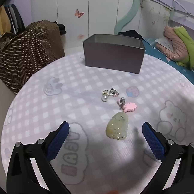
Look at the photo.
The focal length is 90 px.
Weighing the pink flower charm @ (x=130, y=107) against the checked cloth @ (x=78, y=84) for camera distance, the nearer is the pink flower charm.
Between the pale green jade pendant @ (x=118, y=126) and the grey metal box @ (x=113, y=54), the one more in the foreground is the pale green jade pendant.
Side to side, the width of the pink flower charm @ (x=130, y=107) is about 16 millimeters.
